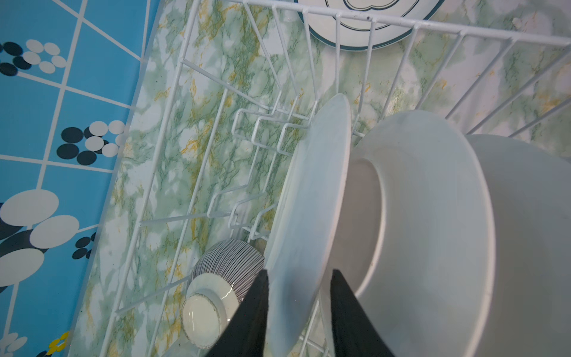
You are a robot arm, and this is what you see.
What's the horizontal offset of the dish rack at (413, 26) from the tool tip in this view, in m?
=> right by 0.075 m
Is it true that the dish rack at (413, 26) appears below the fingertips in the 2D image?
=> no
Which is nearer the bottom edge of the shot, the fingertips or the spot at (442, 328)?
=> the spot at (442, 328)
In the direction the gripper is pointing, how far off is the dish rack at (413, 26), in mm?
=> about 88 mm
